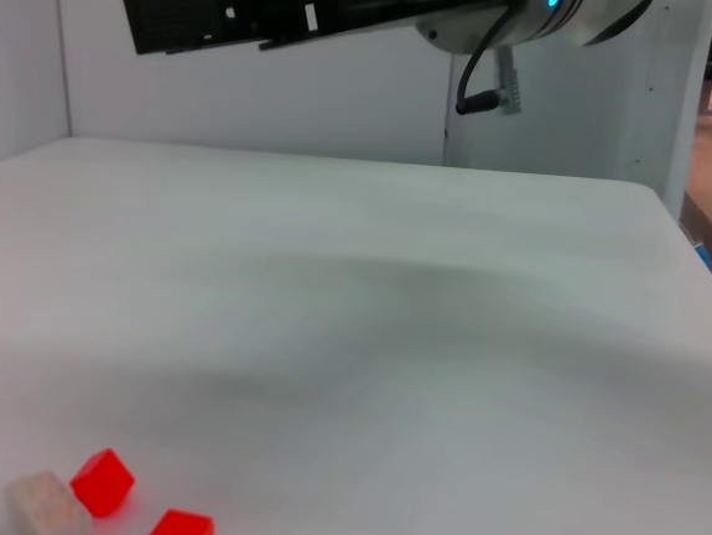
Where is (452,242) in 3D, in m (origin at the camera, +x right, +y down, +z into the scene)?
(0.069, -0.018, 0.537)

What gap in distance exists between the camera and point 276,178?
2.243 ft

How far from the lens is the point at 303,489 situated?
27.1cm

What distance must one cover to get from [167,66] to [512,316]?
0.515 m

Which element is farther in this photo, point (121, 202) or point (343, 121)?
point (343, 121)

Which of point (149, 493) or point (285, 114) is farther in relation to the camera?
point (285, 114)

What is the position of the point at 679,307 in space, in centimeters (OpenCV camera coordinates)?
(18.5, 2.3, 44.0)

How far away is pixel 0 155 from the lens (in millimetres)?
701

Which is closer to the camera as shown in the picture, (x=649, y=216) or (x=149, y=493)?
(x=149, y=493)

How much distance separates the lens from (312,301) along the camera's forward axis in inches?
16.85

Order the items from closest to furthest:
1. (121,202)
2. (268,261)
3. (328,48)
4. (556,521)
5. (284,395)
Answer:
1. (556,521)
2. (284,395)
3. (268,261)
4. (121,202)
5. (328,48)

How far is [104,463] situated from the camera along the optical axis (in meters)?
0.255

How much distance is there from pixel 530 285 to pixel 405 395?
0.525 feet

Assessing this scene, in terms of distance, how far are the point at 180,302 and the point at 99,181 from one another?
0.280 meters

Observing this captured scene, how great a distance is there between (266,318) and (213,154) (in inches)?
15.80

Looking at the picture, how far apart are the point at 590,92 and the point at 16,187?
1.787 feet

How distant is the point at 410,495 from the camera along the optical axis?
0.887ft

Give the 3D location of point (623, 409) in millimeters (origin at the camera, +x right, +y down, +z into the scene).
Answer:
(116, 62, 333)

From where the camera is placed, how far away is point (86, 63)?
2.583 ft

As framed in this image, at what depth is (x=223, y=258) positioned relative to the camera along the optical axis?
1.597 ft

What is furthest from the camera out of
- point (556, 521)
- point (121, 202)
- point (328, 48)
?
point (328, 48)

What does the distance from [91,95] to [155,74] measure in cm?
7.6

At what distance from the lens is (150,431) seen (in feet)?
0.986
